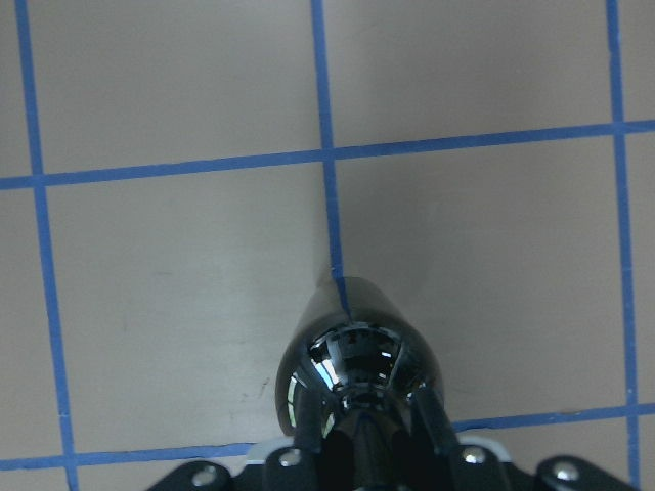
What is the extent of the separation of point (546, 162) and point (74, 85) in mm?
394

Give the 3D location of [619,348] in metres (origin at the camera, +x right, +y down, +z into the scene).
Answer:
(0.245, 0.088, 0.402)

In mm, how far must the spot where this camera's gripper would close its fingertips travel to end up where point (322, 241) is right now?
244

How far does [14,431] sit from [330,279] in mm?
300

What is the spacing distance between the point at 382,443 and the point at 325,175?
0.283 meters

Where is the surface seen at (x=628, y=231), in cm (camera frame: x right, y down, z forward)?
(25.0, -1.1, 39.7)

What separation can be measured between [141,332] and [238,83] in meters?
0.224

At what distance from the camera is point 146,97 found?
388 mm

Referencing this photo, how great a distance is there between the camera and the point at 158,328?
0.399 meters

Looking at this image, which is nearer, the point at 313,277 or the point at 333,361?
the point at 333,361

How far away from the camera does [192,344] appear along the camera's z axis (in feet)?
1.312

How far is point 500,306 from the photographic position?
0.400 meters

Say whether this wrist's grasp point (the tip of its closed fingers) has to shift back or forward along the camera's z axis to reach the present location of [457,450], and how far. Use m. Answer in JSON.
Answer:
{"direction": "back", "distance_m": 0.044}

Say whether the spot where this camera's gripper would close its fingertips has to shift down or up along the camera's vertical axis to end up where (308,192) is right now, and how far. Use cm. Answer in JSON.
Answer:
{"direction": "up", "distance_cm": 10.2}

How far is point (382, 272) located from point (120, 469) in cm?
28.1

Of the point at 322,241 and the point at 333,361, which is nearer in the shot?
the point at 333,361

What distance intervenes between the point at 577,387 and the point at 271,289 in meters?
0.274

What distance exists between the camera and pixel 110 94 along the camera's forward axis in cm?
38.8

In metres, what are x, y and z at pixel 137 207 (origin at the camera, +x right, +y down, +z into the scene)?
(-0.161, -0.031, 0.393)

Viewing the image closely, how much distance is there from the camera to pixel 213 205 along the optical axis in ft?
1.291

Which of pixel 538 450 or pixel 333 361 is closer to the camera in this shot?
pixel 333 361

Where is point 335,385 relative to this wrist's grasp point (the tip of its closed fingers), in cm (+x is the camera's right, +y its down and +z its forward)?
(-1.1, -0.5, 1.9)

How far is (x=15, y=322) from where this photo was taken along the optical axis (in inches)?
15.67

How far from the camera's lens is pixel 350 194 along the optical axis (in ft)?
1.292

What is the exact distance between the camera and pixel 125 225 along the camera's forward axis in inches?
15.52
